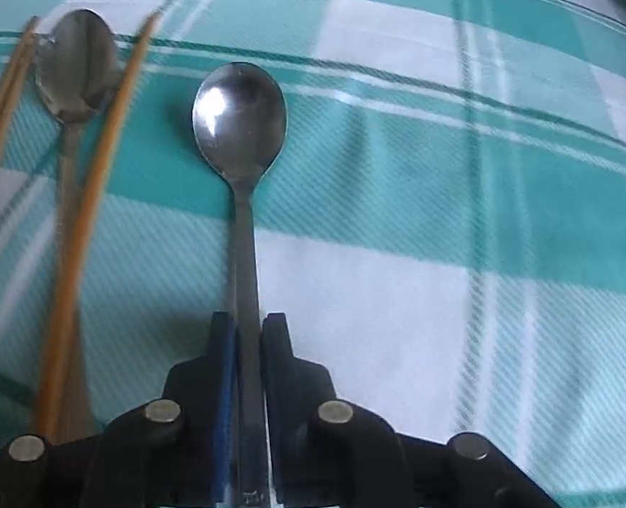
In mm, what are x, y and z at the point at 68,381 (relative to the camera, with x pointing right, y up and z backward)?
(-72, -41, -114)

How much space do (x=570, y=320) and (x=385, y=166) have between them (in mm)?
95

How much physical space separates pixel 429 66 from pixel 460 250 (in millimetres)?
107

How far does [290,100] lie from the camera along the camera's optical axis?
0.599ft

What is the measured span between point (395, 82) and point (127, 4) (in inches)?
6.59

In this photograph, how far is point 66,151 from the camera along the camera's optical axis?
0.511 feet

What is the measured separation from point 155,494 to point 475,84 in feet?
0.71

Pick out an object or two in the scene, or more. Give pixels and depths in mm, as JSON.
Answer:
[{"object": "spoon", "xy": [241, 122], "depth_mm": 157}, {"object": "desk", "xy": [506, 215], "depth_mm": 163}]

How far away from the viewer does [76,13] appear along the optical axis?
166 mm

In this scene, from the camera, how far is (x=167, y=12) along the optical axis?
21.3 centimetres

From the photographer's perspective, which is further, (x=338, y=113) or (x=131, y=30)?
(x=131, y=30)

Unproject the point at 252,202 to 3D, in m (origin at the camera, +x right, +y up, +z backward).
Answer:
(-0.021, 0.018, -0.155)

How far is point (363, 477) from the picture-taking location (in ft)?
0.22

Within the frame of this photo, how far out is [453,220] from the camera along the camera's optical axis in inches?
6.28

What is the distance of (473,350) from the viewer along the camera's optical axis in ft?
0.44

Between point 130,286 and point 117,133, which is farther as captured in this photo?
point 117,133

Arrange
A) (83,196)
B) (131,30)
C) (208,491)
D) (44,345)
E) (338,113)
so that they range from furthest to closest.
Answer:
(131,30) > (338,113) > (83,196) > (44,345) > (208,491)

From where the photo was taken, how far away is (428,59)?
0.21 metres
